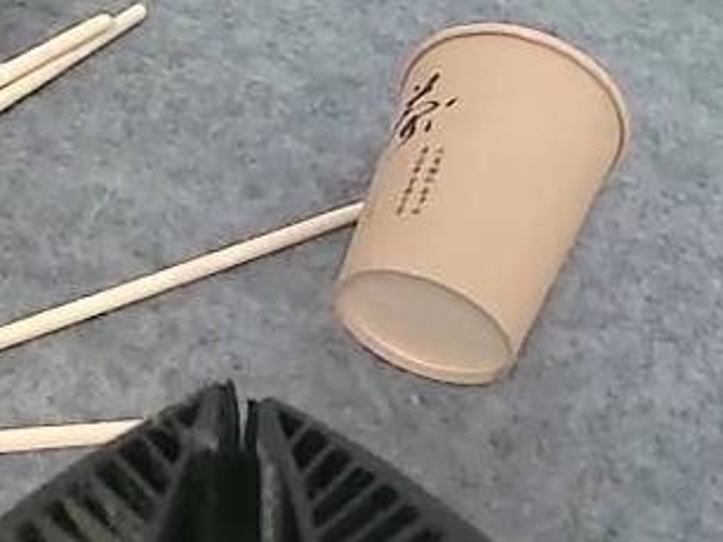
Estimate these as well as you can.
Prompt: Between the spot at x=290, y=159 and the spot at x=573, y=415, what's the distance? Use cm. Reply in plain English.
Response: Roughly 12.3 centimeters.

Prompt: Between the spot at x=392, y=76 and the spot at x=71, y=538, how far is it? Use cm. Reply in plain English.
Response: About 31.0 centimeters, straight-line.

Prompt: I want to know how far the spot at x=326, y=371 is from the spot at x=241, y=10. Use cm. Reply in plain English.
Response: Just about 14.9 centimeters.

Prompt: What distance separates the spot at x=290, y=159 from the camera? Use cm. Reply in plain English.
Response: Depth: 35.5 centimeters.

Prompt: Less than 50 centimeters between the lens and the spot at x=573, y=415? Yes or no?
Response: yes

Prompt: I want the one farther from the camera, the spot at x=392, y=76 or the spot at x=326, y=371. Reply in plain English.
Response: The spot at x=392, y=76 lies farther out.

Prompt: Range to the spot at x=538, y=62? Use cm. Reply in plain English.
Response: Its depth is about 31.4 centimeters.

